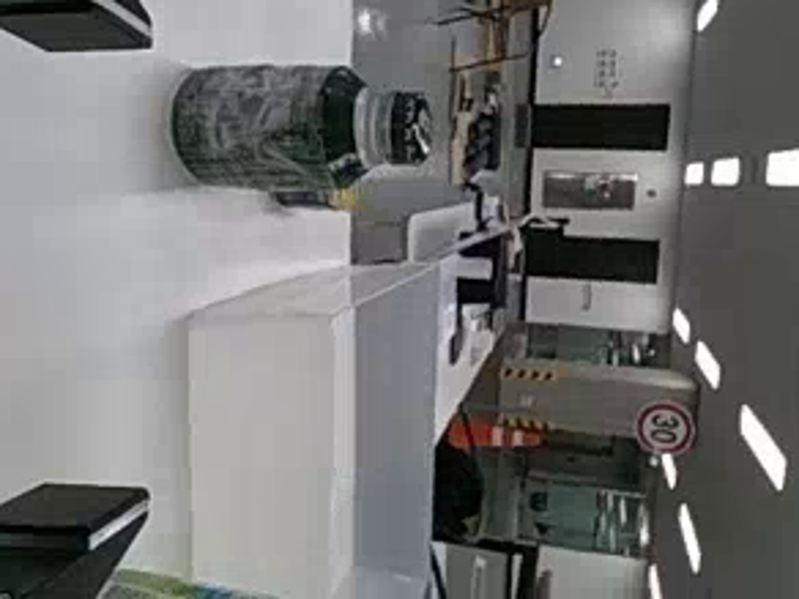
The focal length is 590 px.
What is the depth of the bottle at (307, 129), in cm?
31.0
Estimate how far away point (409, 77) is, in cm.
372.1
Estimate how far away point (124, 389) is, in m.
0.29
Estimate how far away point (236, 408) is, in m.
0.34
